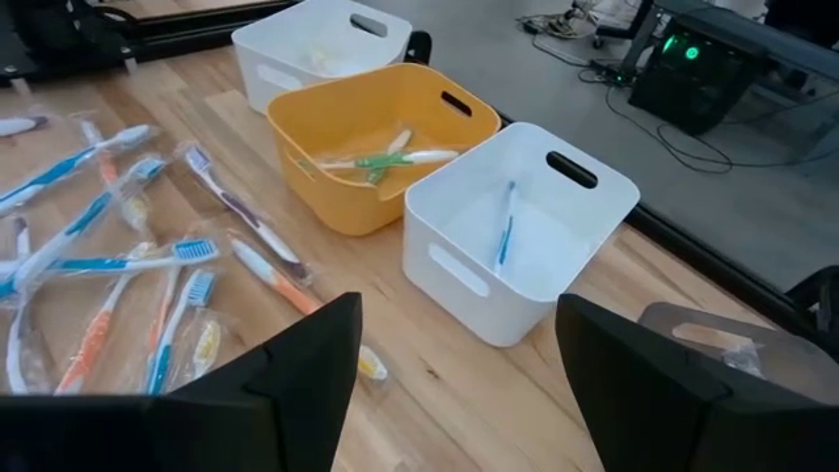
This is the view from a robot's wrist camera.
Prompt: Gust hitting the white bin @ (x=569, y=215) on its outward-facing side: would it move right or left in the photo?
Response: left

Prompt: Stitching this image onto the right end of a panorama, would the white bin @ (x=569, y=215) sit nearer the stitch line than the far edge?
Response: no

